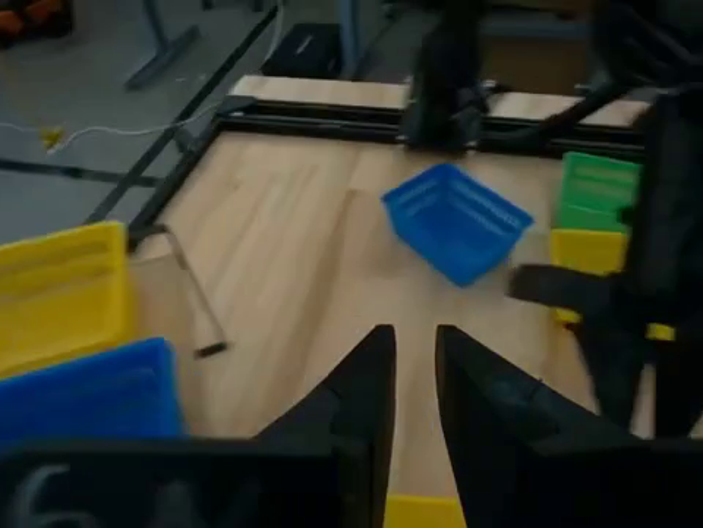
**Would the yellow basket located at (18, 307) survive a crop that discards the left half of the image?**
no

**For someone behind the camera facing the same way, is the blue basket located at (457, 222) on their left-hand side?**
no

